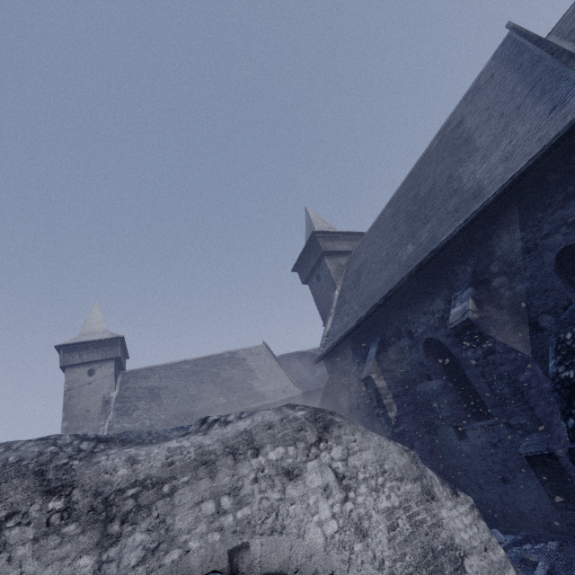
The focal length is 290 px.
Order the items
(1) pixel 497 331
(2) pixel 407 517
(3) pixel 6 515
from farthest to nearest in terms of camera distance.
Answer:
1. (1) pixel 497 331
2. (2) pixel 407 517
3. (3) pixel 6 515

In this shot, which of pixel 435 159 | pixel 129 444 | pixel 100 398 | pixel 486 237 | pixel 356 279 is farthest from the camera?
pixel 100 398

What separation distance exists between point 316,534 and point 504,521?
8.69m

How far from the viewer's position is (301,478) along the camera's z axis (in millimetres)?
2590

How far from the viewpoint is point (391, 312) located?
35.0ft

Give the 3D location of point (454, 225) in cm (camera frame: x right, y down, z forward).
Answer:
(464, -171, 800)

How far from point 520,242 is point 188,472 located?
8097 millimetres

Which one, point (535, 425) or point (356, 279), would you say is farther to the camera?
point (356, 279)

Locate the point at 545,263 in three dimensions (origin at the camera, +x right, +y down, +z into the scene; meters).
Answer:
(5.72, -0.53, 6.36)

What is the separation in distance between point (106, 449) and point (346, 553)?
222 cm

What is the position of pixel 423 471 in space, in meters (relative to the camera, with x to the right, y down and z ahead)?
(1.35, 1.83, 2.86)

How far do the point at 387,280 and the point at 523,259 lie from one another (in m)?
4.67

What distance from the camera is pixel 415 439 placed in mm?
9289

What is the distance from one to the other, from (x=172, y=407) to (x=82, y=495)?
20.0 m

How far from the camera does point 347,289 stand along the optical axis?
16.2m

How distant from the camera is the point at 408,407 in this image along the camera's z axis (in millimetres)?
9891

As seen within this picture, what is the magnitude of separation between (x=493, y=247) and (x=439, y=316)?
8.28 ft

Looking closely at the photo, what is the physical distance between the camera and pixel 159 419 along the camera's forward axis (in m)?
18.9

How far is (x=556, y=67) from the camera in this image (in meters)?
6.79

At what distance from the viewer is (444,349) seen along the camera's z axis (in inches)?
363

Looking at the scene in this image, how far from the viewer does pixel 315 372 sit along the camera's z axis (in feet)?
83.0

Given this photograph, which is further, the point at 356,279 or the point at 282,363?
the point at 282,363

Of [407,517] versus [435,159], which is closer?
[407,517]
